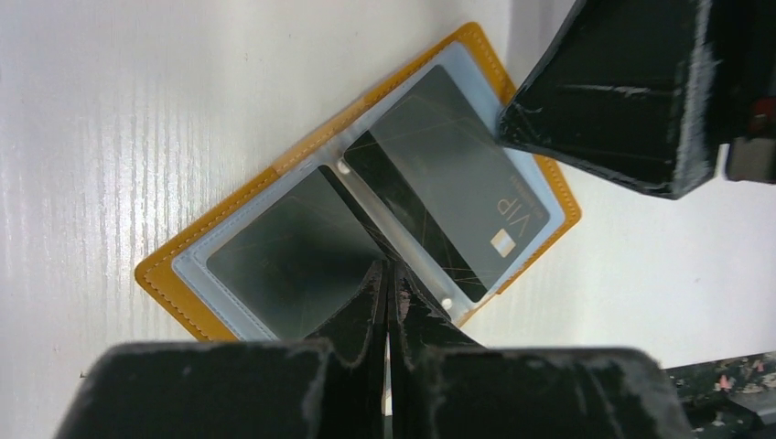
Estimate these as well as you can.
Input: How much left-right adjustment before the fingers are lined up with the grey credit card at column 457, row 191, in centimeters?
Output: Something like 2.8 cm right.
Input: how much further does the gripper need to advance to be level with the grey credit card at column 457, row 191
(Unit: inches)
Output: Around 1.3 in forward.
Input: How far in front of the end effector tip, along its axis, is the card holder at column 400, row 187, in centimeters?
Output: About 2.8 cm, forward only.
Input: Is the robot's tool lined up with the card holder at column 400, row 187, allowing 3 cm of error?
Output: yes
